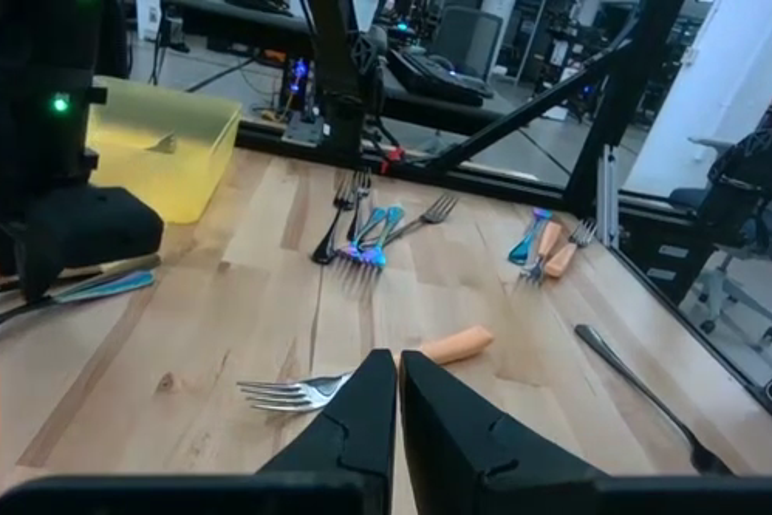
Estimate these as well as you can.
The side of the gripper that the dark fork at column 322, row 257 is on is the left.
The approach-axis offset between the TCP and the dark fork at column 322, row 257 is 35.0 cm.
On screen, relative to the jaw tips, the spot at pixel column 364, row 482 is lower.
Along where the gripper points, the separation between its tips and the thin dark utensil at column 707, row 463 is 17.1 cm.
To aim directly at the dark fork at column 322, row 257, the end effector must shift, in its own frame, down.
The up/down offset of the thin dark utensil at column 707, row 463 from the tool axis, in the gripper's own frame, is 16.7 cm down.
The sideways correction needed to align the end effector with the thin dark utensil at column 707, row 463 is 22.3 cm right.
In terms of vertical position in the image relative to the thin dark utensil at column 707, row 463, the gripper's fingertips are further up.
